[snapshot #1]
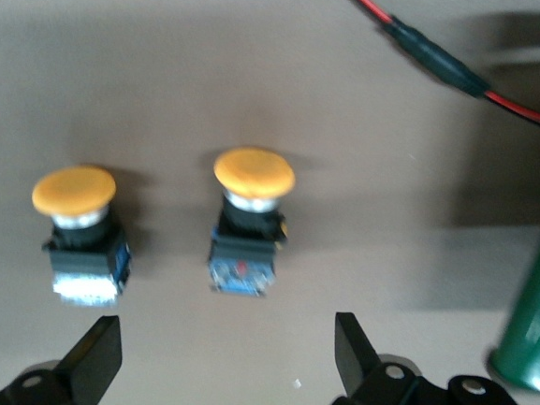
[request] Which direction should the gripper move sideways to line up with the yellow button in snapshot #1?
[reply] left
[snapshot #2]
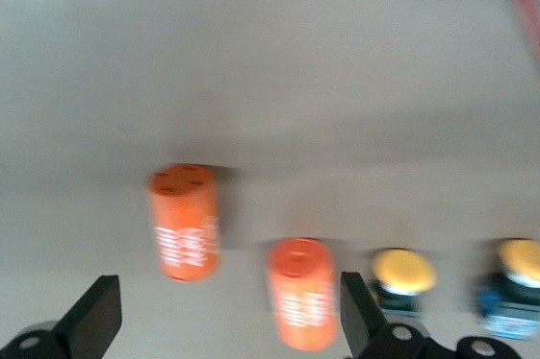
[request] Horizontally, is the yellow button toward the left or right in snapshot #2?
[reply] right
